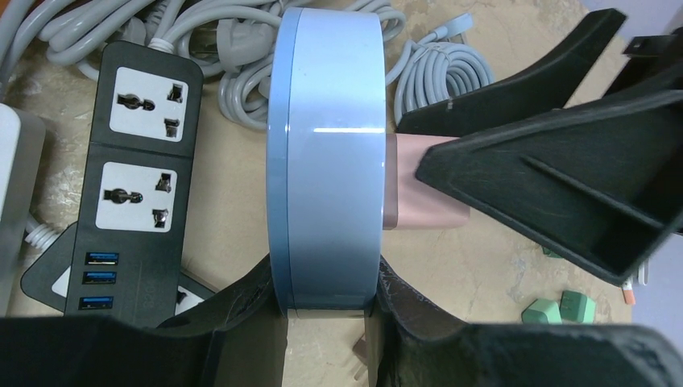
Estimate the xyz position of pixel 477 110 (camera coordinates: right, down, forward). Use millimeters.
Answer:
(69, -45, 183)

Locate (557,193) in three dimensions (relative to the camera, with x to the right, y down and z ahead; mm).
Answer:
(75, -1, 122)

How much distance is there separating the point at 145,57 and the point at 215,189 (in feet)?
0.34

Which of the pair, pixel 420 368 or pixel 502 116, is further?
pixel 502 116

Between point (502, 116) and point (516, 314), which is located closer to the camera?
point (502, 116)

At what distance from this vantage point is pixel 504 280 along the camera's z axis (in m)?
0.43

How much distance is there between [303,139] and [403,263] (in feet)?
0.94

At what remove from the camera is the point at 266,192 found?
0.08m

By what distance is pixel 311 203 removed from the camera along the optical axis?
0.08 m

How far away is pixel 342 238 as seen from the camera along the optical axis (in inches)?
3.29

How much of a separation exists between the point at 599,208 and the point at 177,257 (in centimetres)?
19.7

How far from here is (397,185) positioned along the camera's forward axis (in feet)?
0.47

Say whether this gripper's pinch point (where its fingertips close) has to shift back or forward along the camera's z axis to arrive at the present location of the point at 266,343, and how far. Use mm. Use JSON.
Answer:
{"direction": "back", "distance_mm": 52}

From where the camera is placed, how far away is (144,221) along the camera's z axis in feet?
0.59

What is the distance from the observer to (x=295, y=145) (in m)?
0.08

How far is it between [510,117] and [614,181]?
7.7 centimetres

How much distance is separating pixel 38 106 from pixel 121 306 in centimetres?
13.4

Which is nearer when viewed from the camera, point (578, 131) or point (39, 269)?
point (578, 131)

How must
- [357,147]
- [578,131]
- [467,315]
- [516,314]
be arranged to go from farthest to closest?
[516,314], [467,315], [578,131], [357,147]

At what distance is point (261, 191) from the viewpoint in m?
0.28

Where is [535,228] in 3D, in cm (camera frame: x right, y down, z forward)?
(6.8, 1.1, 12.4)

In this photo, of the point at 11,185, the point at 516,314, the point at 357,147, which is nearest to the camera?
the point at 357,147

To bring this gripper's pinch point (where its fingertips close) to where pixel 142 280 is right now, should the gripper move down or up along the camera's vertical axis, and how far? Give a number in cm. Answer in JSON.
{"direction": "down", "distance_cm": 1.9}

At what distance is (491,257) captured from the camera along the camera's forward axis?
420 mm

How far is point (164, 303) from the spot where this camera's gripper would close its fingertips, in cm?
10.4

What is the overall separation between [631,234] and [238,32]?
22.8 centimetres

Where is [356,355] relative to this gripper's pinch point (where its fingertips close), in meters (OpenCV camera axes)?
(0.017, 0.121, 0.170)
